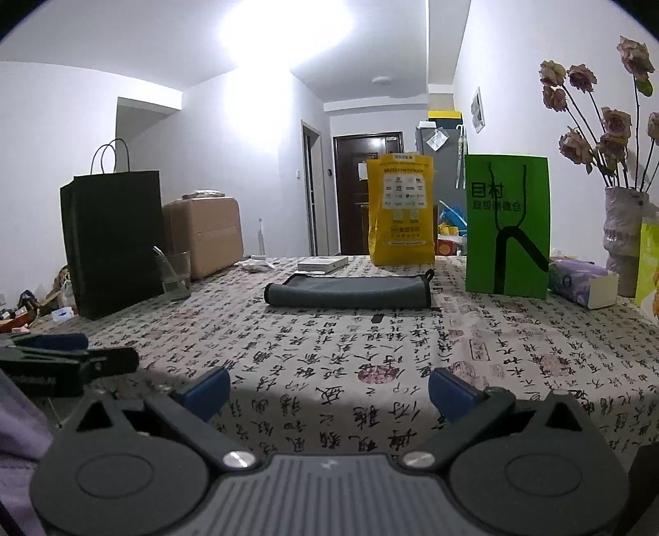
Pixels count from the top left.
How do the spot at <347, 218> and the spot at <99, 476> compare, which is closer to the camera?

The spot at <99, 476>

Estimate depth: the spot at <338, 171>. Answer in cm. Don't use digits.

Four hundred eighty-eight centimetres

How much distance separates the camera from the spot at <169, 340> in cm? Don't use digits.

Forty-two centimetres

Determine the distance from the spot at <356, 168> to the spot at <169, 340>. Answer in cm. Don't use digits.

Four hundred ninety-five centimetres

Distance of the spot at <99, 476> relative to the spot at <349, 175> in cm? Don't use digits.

Five hundred twenty-four centimetres

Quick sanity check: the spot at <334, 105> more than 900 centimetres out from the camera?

No

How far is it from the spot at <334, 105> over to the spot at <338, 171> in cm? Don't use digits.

One hundred sixteen centimetres

